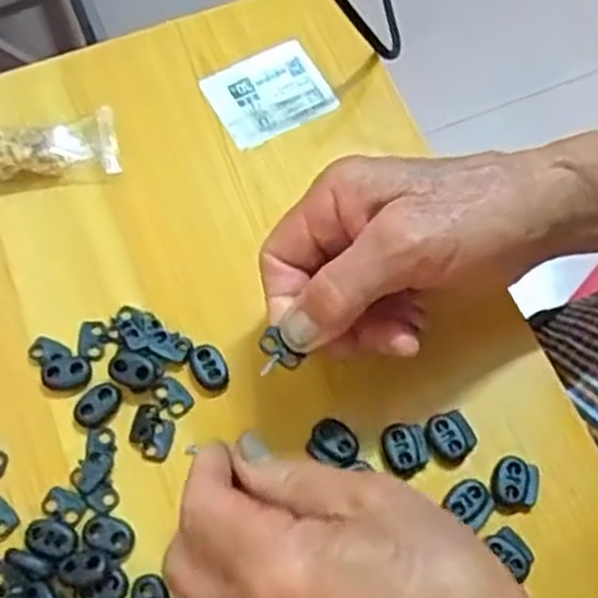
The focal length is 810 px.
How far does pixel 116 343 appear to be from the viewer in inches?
14.72

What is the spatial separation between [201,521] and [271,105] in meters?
0.23

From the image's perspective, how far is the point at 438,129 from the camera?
99.1cm

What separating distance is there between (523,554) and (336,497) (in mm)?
108

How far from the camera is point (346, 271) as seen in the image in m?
0.30

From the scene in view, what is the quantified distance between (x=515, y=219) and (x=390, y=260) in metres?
0.05

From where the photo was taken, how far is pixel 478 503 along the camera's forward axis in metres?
0.34

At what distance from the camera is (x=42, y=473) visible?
1.152 feet

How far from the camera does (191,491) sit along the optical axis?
0.909ft

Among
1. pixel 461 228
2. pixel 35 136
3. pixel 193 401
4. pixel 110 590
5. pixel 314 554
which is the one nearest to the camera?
pixel 314 554

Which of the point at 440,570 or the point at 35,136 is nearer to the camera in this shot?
the point at 440,570

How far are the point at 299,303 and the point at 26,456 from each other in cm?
14.2

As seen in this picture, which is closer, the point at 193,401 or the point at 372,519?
the point at 372,519

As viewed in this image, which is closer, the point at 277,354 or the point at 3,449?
the point at 277,354

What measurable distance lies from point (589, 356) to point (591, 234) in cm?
9.6

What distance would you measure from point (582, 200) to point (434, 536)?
14.5 centimetres

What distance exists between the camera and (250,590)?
24.1 centimetres

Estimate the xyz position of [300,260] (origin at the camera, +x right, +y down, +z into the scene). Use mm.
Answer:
(1, -16, 325)

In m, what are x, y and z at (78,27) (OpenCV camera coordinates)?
(-0.302, -0.371, 1.116)

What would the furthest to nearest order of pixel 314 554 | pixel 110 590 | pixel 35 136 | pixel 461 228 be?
pixel 35 136 > pixel 110 590 > pixel 461 228 > pixel 314 554

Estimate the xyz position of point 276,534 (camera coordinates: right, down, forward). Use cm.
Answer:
(-0.7, 7.2, 24.9)

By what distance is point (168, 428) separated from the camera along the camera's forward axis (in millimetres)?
358

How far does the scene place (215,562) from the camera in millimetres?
256
